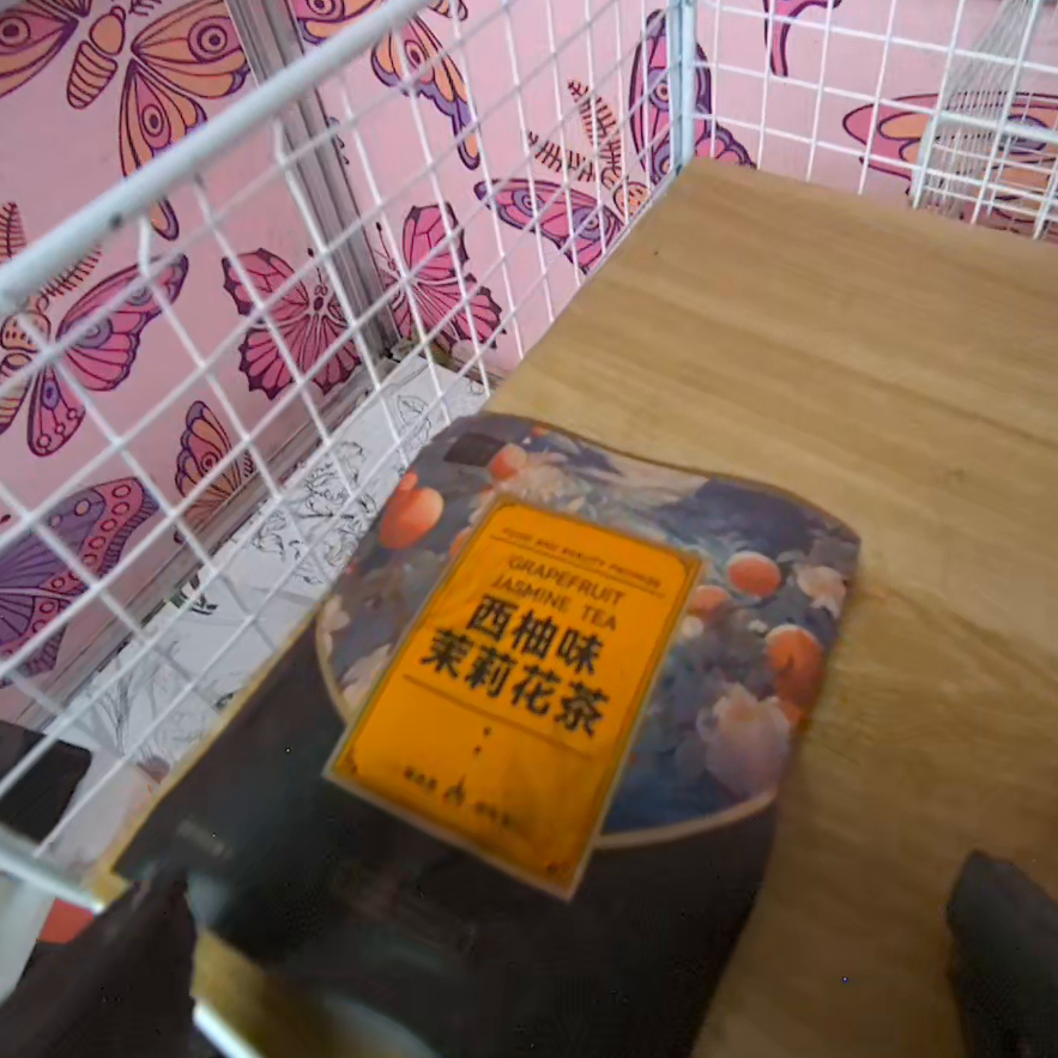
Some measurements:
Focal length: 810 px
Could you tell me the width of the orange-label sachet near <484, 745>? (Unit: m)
0.035 meters
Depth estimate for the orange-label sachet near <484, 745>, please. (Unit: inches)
It's roughly 4.3 inches from the lens.
